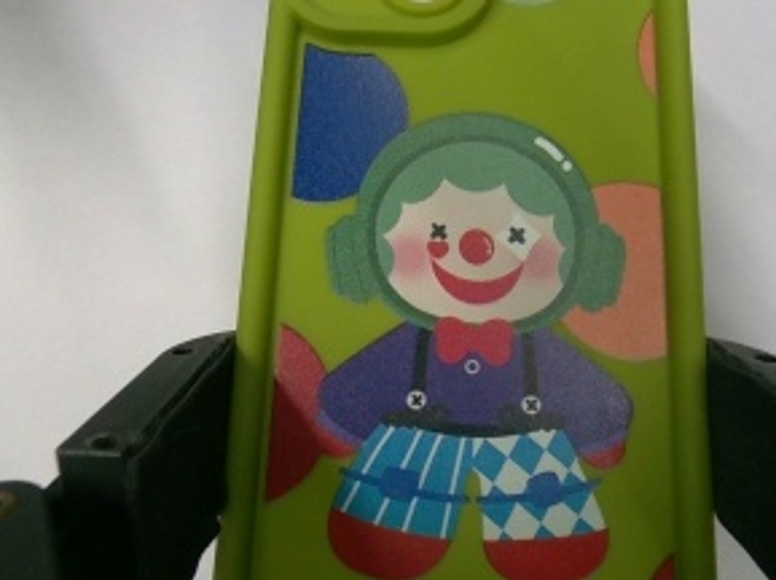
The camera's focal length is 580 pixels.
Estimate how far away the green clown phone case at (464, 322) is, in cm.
8.0
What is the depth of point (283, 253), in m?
0.084
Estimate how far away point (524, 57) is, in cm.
8.8
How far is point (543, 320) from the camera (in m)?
0.081
